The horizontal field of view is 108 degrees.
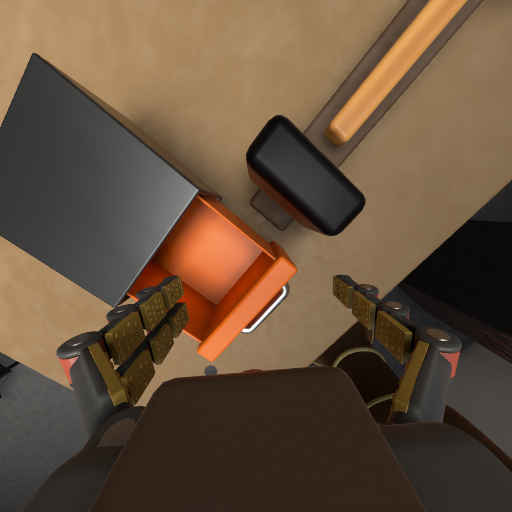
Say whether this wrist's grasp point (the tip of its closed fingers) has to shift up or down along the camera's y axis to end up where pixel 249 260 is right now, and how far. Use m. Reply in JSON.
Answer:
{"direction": "up", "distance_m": 0.024}

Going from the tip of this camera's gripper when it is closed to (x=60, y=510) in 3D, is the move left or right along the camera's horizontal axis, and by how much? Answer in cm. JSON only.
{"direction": "left", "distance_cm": 3.5}

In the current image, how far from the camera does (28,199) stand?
0.190 meters

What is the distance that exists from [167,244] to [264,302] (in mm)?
208

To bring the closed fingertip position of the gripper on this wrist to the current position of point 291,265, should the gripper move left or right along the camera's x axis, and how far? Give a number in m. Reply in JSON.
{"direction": "right", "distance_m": 0.041}

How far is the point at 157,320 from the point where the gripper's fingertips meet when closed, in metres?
0.082

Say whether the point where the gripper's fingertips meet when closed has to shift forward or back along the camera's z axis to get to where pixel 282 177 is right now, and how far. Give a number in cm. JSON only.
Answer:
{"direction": "forward", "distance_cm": 2.2}

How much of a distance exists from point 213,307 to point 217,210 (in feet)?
0.657

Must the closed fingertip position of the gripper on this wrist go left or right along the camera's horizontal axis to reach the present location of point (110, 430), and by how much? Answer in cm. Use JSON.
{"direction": "left", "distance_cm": 3.8}

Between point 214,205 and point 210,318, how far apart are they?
7.48 inches

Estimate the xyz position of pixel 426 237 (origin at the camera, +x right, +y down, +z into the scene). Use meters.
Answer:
(0.322, -0.035, 0.346)

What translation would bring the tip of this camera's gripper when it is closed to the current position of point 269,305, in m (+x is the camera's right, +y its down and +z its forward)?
(0.019, 0.047, 0.127)

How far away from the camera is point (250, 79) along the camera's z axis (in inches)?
11.11

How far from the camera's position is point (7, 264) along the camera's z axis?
352mm

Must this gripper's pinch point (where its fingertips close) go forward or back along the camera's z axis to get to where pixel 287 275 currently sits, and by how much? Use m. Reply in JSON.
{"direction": "forward", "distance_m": 0.059}

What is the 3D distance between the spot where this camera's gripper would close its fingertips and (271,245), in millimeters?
147

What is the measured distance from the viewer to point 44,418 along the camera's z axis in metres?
1.481

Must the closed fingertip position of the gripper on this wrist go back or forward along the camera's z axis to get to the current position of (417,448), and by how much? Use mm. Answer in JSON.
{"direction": "back", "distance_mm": 131}

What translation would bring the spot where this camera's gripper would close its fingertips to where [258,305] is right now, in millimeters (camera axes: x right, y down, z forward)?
(1, 31, 69)

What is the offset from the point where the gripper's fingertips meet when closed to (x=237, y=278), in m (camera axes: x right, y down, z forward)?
(-0.037, 0.010, 0.179)
